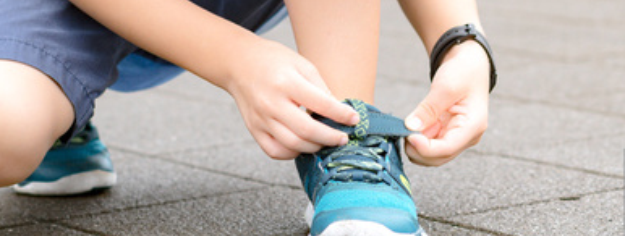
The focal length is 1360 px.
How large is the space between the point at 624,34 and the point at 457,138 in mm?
2318

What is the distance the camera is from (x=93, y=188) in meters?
2.50

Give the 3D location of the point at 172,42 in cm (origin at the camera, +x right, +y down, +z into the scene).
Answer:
(-21, -11, 202)

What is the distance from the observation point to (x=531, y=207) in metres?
2.28

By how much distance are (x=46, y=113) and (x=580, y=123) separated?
1382 mm

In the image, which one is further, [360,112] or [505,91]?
[505,91]

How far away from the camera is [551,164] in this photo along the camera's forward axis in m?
2.62

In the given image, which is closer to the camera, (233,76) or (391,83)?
(233,76)

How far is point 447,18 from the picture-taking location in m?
2.23

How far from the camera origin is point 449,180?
8.26ft

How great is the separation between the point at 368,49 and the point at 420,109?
13 centimetres

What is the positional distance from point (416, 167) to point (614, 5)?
2.35 metres

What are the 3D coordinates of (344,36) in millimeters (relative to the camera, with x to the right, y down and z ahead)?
(48, -125, 2070)

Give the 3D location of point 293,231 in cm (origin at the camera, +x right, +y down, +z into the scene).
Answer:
(-3, 18, 217)

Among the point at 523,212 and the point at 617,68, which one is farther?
the point at 617,68

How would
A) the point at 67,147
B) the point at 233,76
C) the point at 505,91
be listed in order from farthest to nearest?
the point at 505,91 > the point at 67,147 > the point at 233,76

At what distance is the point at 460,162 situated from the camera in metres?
2.66

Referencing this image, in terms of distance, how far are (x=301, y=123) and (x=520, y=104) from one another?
144 centimetres

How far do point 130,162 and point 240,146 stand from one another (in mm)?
244

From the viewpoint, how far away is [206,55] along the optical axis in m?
2.01

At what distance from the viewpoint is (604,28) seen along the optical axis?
169 inches

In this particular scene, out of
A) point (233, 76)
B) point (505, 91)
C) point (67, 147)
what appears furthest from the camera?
point (505, 91)

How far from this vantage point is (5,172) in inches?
81.2
